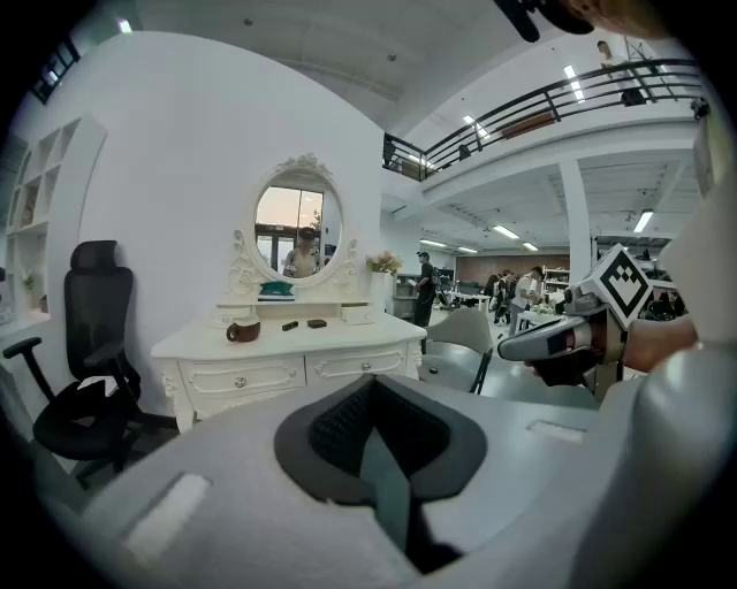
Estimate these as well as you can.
Operator: Does the spot at (x=422, y=304) lie farther from the camera than the spot at (x=382, y=335)? Reply YES or NO.
Robot: YES
Operator: Range to the spot at (x=250, y=193)? Use centimetres. No need to be exact. Reply in plain English.
Robot: Roughly 68 cm from the viewpoint.
Operator: What's the straight distance from the spot at (x=382, y=335) over to the spot at (x=369, y=246)? Use centimetres. No need to be exact. Reply in plain English.
Robot: Estimated: 57 cm.
Operator: farther from camera: the spot at (x=438, y=163) or the spot at (x=328, y=166)? Reply in plain English.
Robot: The spot at (x=438, y=163) is the more distant one.
Operator: Give me the depth of the spot at (x=369, y=246). Use centimetres. No need to be exact. Reply in plain English.
Robot: It's roughly 101 cm from the lens.
